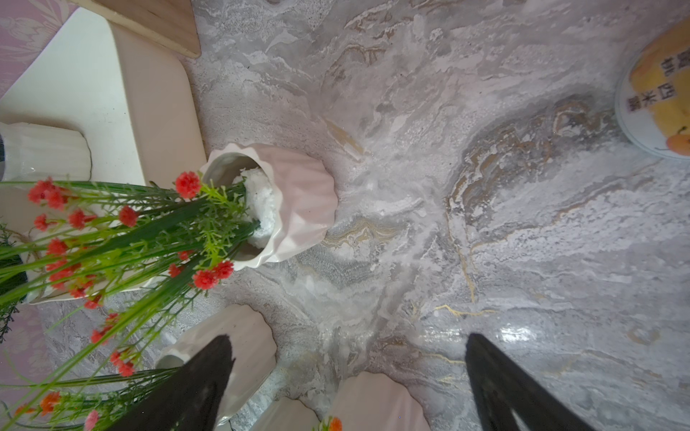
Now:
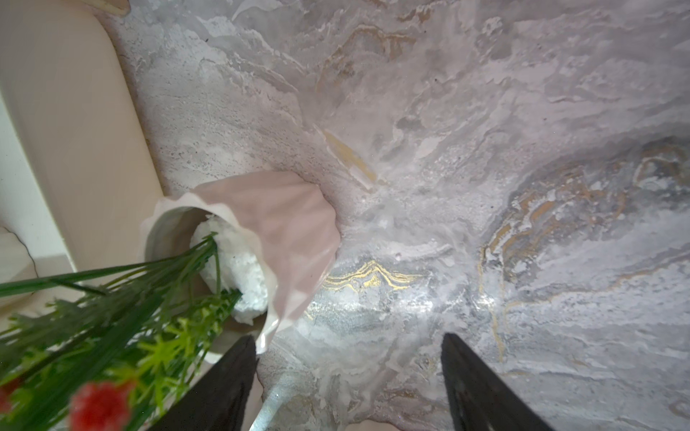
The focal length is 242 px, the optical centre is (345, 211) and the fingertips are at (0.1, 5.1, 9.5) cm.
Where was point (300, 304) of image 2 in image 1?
[300, 228]
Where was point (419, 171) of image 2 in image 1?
[394, 142]
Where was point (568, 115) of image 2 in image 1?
[496, 87]
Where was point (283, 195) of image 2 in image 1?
[294, 156]
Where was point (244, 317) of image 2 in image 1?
[261, 243]
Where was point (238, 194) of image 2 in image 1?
[261, 148]
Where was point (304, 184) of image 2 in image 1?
[311, 157]
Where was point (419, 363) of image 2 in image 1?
[405, 309]
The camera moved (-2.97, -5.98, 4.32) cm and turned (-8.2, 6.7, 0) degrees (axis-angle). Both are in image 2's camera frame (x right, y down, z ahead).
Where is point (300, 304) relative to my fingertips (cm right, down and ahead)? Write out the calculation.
Same point in image 1: (300, 228)
Lens distortion: small
With the camera's turn undone = (300, 228) rotated by (8.2, -6.7, 0) degrees = (270, 193)
Shift in y = 193 - 304 = -111 px
Pixels from centre = 193 - 211 = -18 px
Depth = (focal length · move down - pixels from centre · move ahead) / shift = (242 · (-5.98) - (-18) · 4.32) / (-111) = (-1447.16 - (-77.76)) / (-111) = -1369.4 / (-111) = 12.3 cm
Right of the camera ≈ -2.3 cm
Down from the camera ≈ 4.4 cm
Offset = (right, down, depth) - fingertips = (-2.3, 4.4, 12.3) - (0.1, 5.1, 9.5) = (-2.4, -0.7, 2.8) cm
Would closing now pinch that exact spot? no
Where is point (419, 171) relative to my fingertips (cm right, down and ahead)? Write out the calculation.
Same point in image 1: (394, 142)
Lens distortion: small
With the camera's turn undone = (394, 142) rotated by (8.2, -6.7, 0) degrees = (367, 104)
Shift in y = 104 - 171 = -67 px
Pixels from centre = 104 - 211 = -107 px
Depth = (focal length · move down - pixels from centre · move ahead) / shift = (242 · (-5.98) - (-107) · 4.32) / (-67) = (-1447.16 - (-462.24)) / (-67) = -984.92 / (-67) = 14.7 cm
Right of the camera ≈ 4.5 cm
Down from the camera ≈ -2.2 cm
Offset = (right, down, depth) - fingertips = (4.5, -2.2, 14.7) - (0.1, 5.1, 9.5) = (4.4, -7.3, 5.2) cm
Would closing now pinch that exact spot? no
